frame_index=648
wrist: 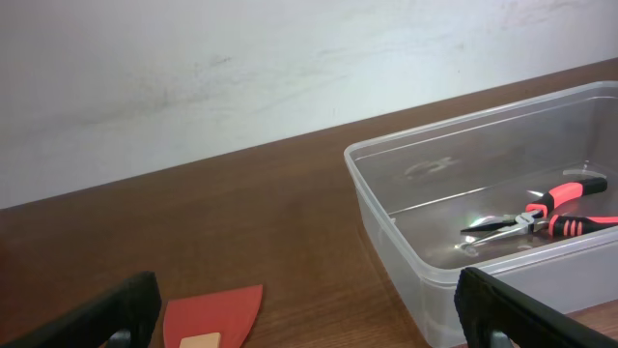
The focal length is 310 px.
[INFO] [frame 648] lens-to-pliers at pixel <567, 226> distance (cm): 28.7
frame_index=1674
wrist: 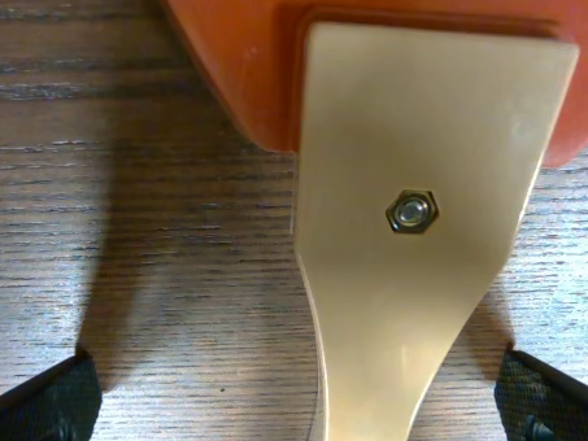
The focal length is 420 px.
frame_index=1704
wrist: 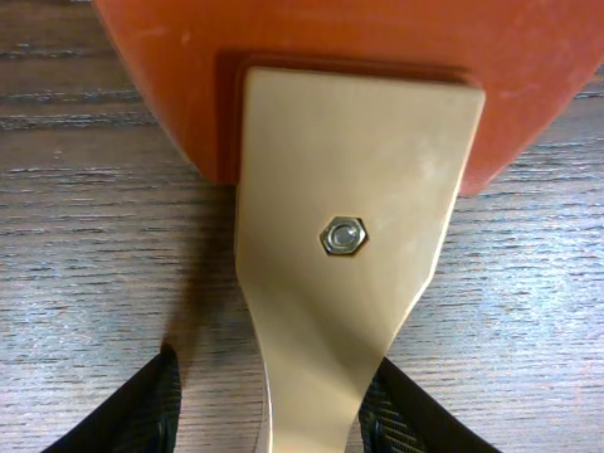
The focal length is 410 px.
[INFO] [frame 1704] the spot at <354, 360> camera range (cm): 7.7
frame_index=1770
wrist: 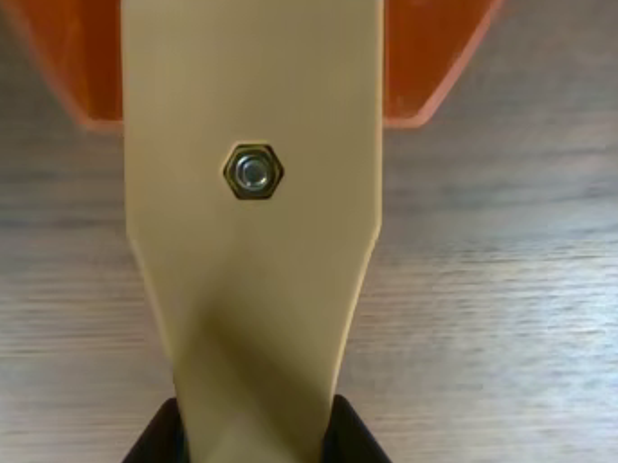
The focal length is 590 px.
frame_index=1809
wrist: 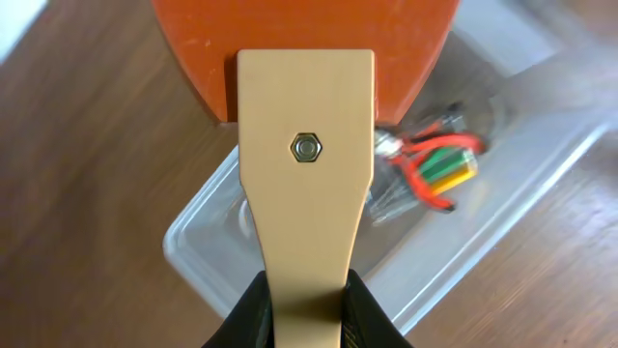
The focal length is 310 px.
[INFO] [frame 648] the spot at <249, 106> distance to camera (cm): 58.7
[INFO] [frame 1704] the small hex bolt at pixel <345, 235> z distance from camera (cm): 6.5
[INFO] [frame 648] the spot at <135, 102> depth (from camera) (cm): 54.6
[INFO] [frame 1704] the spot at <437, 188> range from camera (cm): 6.3
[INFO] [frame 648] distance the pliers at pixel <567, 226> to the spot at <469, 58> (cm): 44.4
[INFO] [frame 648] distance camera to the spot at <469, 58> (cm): 62.2
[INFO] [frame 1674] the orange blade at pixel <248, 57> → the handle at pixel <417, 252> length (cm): 3.6
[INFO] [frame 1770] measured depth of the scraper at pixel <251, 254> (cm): 7.5
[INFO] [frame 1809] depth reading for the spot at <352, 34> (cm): 7.5
